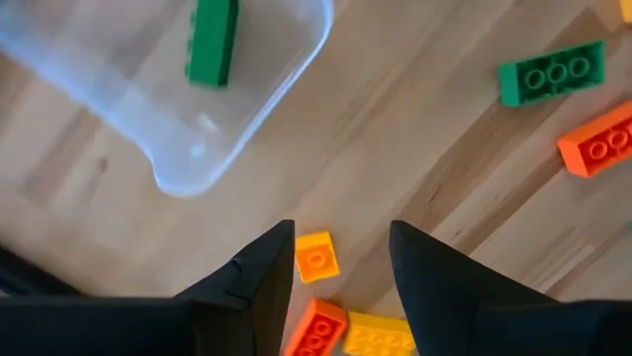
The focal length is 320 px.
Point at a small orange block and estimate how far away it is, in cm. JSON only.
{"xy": [316, 254], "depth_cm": 26.4}
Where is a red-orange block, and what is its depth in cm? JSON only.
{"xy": [318, 331], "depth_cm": 28.2}
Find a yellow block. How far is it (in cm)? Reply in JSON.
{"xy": [380, 335], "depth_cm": 29.0}
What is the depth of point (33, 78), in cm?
23.5
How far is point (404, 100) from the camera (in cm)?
25.2
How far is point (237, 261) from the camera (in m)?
0.074
